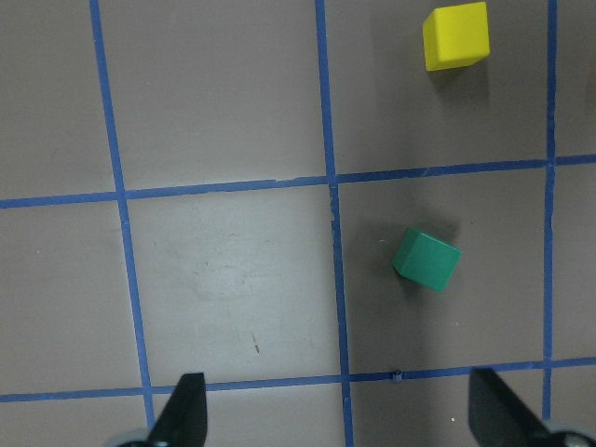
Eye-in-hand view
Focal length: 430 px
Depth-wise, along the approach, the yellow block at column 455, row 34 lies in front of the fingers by 11.0 inches.
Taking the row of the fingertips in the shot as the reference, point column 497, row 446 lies below it.
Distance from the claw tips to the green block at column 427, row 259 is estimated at 12.2 inches.
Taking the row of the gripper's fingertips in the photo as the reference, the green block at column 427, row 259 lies above it.
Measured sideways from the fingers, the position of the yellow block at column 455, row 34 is 5.3 inches right.
